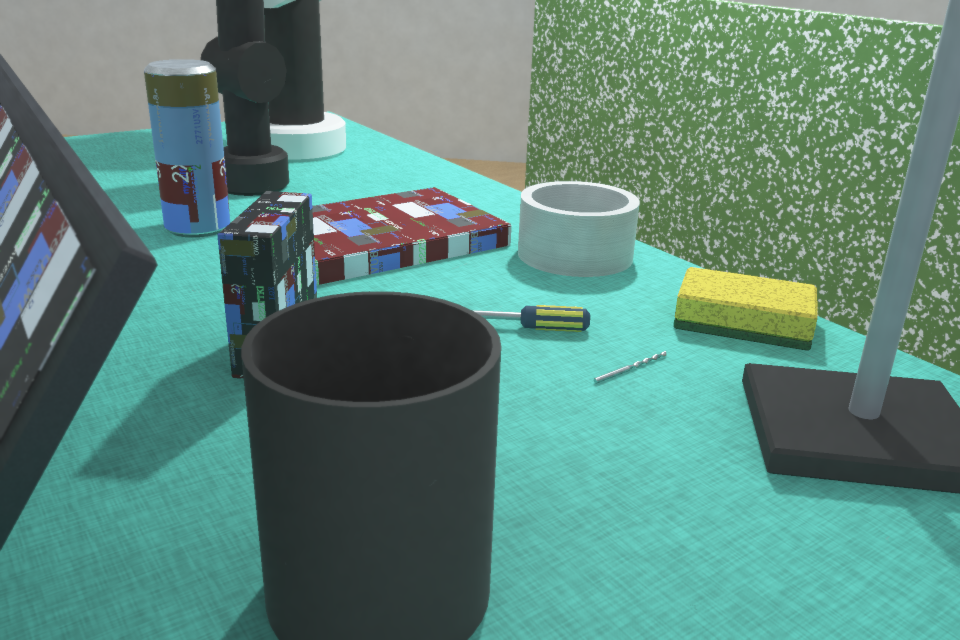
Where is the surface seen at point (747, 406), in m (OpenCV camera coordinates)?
(0.150, 0.048, 0.479)

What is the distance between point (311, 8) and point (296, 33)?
0.101ft

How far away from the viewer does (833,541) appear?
1.231 ft

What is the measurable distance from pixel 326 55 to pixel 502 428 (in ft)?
12.596

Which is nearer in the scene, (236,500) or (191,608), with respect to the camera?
(191,608)

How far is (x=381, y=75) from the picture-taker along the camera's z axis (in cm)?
400.1

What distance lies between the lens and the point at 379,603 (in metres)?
0.287

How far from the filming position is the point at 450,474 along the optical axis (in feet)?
0.907

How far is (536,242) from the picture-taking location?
0.652 meters

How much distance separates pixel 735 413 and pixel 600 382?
7.7 cm

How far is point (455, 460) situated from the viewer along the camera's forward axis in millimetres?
276

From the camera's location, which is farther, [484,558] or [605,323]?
[605,323]

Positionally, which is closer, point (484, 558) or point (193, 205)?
point (484, 558)

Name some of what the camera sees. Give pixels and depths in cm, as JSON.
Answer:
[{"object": "screwdriver", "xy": [546, 317], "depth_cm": 55.2}]

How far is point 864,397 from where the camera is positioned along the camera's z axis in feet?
1.437

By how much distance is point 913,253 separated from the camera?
40.3cm

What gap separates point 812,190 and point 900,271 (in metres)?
0.614

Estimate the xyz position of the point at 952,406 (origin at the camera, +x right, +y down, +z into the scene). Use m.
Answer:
(0.252, 0.046, 0.456)
